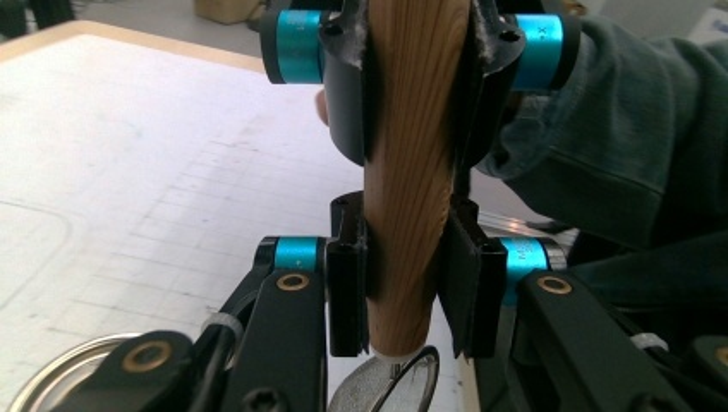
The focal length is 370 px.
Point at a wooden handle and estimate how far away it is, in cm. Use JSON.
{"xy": [418, 28], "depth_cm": 7.0}
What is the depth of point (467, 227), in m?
0.086
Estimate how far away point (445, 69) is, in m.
0.074
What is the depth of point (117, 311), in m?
0.221
